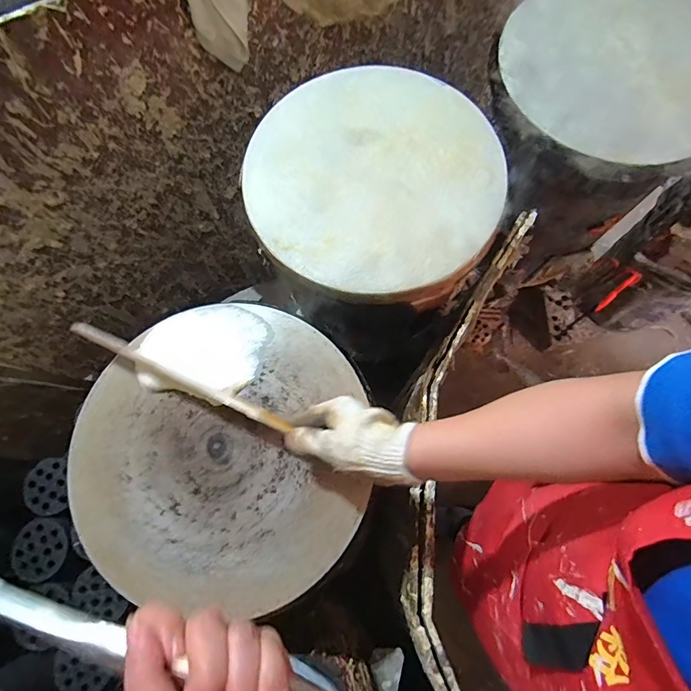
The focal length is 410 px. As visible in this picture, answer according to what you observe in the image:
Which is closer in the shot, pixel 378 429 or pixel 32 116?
pixel 378 429

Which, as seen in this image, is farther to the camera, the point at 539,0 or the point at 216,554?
the point at 539,0

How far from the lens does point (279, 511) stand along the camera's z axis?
0.499 metres

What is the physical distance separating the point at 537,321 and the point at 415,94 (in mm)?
1039

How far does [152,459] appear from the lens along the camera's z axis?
20.37 inches

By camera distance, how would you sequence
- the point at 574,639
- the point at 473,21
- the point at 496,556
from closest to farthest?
the point at 574,639 < the point at 496,556 < the point at 473,21

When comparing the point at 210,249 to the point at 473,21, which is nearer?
the point at 473,21

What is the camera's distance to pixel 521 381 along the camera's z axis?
1.397 meters

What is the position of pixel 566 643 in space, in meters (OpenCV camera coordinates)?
(0.200, 0.270, 0.374)

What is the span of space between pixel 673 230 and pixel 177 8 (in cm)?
120.5

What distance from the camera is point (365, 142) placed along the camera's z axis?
2.027ft

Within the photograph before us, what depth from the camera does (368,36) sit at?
0.835 metres

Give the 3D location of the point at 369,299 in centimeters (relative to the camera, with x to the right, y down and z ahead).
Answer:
(3.4, -6.4, 57.5)

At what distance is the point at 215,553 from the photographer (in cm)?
48.6

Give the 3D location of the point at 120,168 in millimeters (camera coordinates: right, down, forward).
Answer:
(-431, -339, 790)

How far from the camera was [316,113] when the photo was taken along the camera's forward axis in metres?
0.638

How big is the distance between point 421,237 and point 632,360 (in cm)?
121.7

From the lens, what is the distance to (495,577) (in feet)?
1.931

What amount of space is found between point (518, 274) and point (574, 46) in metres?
0.486

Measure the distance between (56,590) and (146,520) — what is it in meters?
0.393

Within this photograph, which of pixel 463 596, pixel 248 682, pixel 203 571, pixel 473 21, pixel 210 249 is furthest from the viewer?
pixel 210 249

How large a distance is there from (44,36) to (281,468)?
2.205 ft

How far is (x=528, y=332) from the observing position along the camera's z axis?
1.461 metres
